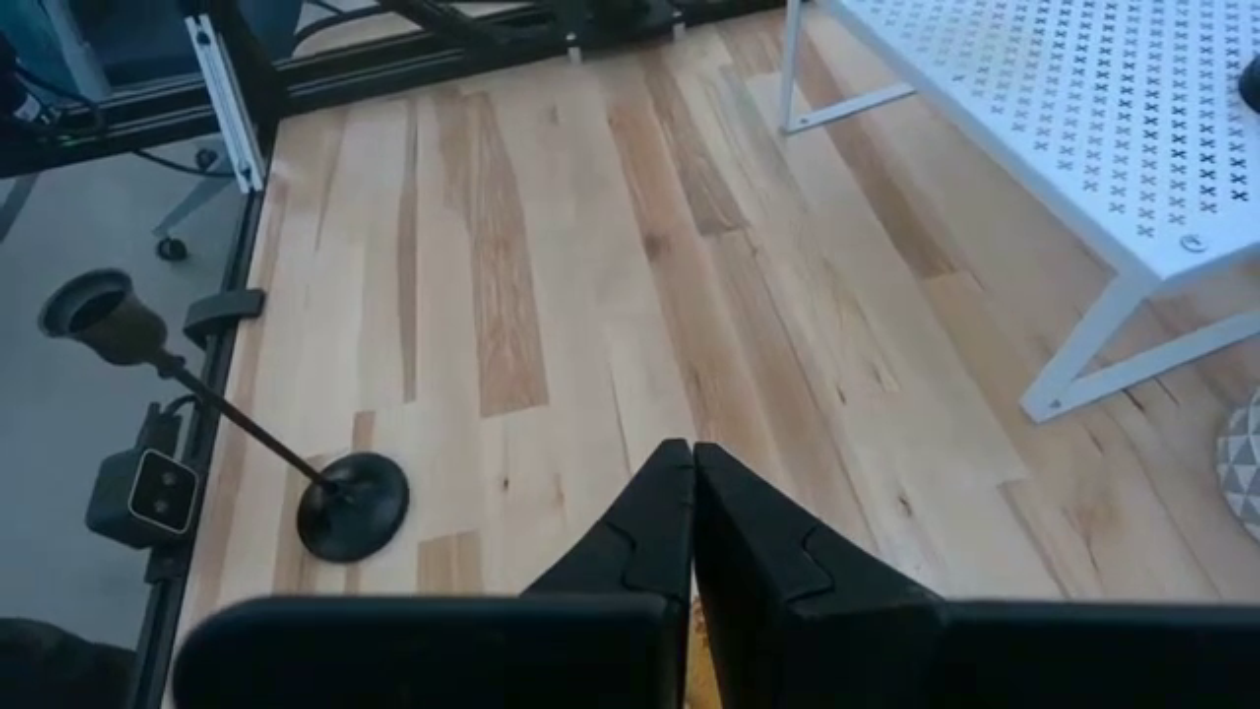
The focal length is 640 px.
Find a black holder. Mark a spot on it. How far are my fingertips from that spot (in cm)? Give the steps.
Where the fingertips would meet: at (693, 467), depth: about 10.9 cm
Black holder: at (357, 501), depth: about 38.0 cm
Ahead = object depth - fingertip depth = 38.0 - 10.9 = 27.1 cm
Right of the fingertips: about -17.4 cm
Down from the fingertips: about 6.7 cm
Total distance = sqrt(ahead^2 + right^2 + down^2) = sqrt(27.1^2 + (-17.4)^2 + 6.7^2) = 32.9 cm
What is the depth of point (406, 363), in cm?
45.3
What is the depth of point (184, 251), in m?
1.84
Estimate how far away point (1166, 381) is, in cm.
38.0
